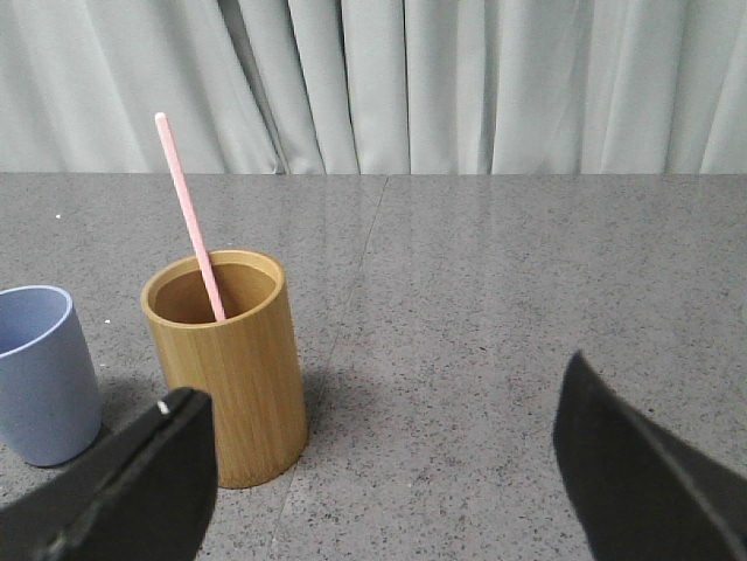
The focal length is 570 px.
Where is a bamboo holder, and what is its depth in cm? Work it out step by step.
Position in the image: (239, 359)
Endpoints: (170, 387), (295, 347)
Span in pixels = √((295 − 170)² + (387 − 347)²) = 131 px
Physical span ≈ 7.5 cm
Distance from the camera = focal length × physical span / span in pixels = 570 × 7.5 / 131 = 32.6 cm
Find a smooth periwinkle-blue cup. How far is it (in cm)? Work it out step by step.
Position in the image: (50, 400)
Endpoints: (50, 286), (50, 464)
Span in pixels = 464 − 286 = 178 px
Physical span ≈ 11.9 cm
Distance from the camera = focal length × physical span / span in pixels = 570 × 11.9 / 178 = 38.1 cm
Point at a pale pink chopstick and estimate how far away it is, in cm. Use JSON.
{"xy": [161, 123], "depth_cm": 34.5}
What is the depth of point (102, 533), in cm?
7.4
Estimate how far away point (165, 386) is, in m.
0.457
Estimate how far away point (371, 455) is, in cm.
38.5
